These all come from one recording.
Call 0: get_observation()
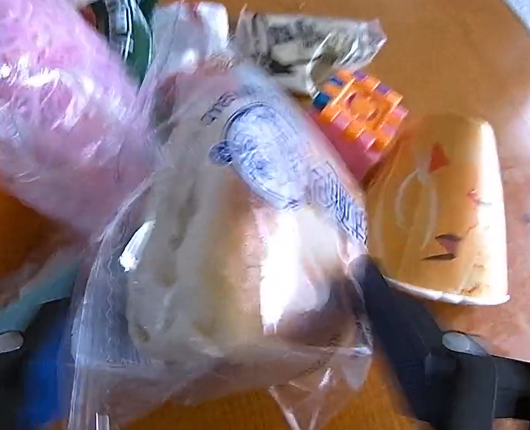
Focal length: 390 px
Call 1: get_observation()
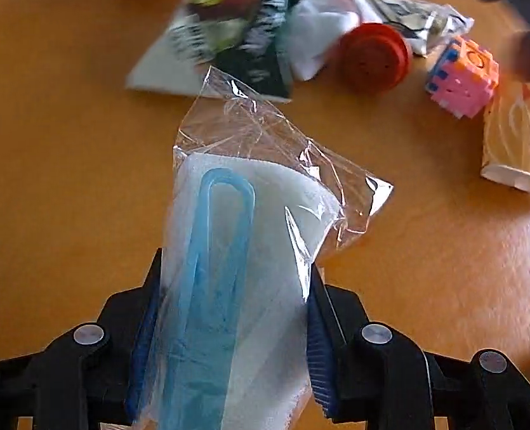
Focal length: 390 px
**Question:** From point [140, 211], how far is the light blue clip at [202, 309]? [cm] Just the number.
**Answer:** 9.5

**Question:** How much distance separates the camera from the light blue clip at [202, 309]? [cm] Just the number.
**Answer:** 9.7

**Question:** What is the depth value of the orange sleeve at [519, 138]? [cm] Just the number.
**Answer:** 21.7

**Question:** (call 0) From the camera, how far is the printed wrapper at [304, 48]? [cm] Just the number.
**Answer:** 21.2

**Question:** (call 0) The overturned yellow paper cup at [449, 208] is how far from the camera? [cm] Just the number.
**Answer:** 17.0

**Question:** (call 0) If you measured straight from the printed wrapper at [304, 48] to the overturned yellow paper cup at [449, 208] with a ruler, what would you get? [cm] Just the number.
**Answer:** 12.0

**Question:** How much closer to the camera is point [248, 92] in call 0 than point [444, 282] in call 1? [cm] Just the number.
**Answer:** 9.9

